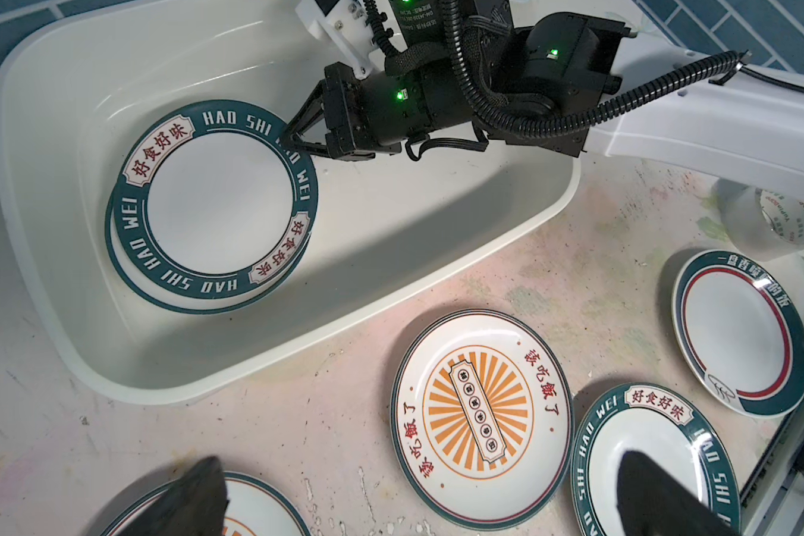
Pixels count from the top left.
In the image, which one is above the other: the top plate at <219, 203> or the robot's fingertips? In the image, the top plate at <219, 203> is above the robot's fingertips.
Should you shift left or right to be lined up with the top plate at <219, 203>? Left, as far as I can tell.
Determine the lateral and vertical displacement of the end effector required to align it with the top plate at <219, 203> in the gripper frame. The gripper should go 7.6 inches left and 2.3 inches down.
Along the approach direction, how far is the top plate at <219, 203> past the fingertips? 12.3 inches more.
